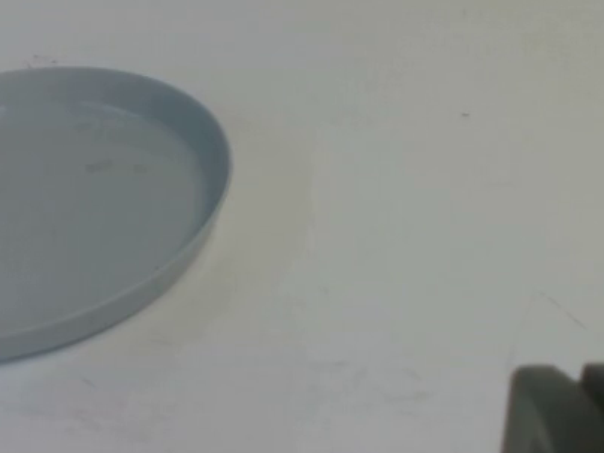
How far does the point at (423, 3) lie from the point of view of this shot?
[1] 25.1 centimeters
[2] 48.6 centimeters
2

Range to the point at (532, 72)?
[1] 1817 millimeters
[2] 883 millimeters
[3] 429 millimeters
3

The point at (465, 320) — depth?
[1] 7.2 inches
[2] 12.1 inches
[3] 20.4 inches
2

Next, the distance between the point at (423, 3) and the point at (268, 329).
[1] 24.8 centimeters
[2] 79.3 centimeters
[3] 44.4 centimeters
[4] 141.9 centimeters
1

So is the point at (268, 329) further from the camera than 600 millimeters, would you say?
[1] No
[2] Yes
1

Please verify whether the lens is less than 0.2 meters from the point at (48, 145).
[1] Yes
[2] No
2

